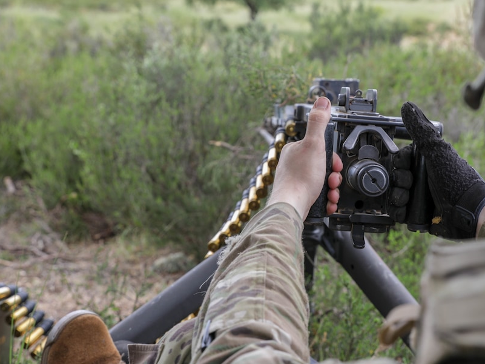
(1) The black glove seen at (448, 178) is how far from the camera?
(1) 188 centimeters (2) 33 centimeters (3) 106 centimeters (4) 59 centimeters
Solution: 3
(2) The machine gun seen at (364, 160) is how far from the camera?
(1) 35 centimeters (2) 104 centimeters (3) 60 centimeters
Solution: 2
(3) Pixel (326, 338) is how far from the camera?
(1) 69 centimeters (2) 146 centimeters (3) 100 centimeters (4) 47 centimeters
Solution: 2
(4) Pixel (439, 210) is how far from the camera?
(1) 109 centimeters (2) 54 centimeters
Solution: 1
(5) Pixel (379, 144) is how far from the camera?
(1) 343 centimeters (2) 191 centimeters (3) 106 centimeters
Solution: 3
